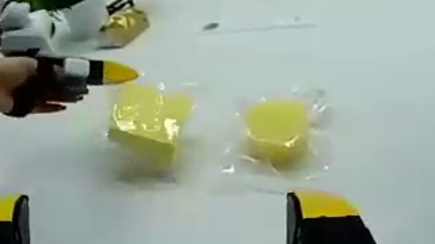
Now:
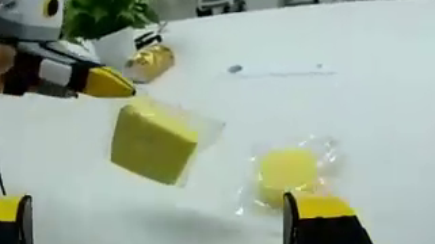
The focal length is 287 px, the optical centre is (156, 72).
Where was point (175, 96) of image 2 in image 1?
[153, 58]
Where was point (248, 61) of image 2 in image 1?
[224, 18]
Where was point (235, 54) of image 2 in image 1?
[210, 13]
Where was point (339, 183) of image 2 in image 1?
[330, 134]
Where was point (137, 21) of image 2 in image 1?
out of view
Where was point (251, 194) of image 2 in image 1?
[240, 150]
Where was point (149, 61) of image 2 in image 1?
[123, 25]
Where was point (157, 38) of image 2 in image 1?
[129, 2]
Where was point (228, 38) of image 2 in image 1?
out of view
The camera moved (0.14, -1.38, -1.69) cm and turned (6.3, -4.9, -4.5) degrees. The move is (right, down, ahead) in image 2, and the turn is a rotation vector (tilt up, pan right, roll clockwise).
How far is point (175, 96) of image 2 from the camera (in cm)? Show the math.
In image 1: (153, 58)
Lens distortion: small
With the camera's turn undone = (153, 58) rotated by (-6.3, 4.9, 4.5) degrees = (177, 90)
Parallax in y = 90 − 96 = -6 px, too small to triangulate
Depth ≈ 66.0 cm
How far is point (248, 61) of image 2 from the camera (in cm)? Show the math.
In image 1: (224, 18)
Lens distortion: small
With the camera's turn undone = (224, 18) rotated by (-6.3, 4.9, 4.5) degrees = (252, 56)
Parallax in y = 56 − 61 = -5 px, too small to triangulate
Depth ≈ 71.8 cm
